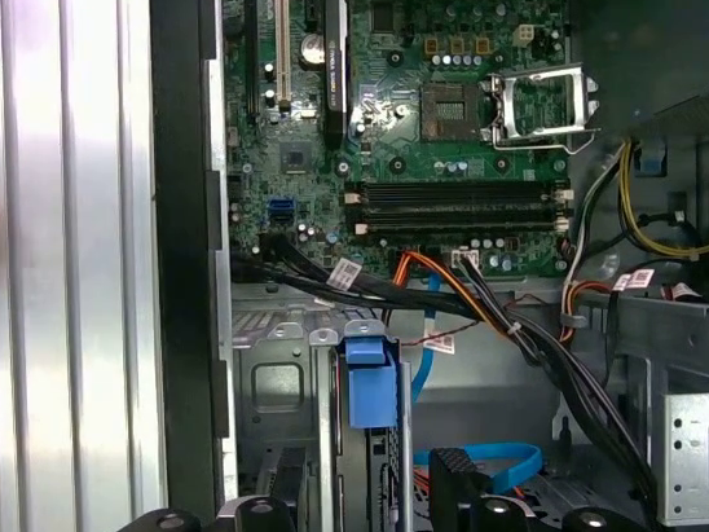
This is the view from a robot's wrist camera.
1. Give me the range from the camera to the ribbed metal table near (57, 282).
360 mm
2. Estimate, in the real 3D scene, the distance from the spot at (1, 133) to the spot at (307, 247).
232 mm
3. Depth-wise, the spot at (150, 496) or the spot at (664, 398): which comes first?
the spot at (664, 398)
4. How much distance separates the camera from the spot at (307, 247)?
356 mm
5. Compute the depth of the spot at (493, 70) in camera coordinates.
369 mm
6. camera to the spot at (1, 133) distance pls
353 mm
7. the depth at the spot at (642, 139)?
359 mm
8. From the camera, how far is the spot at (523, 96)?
371 mm
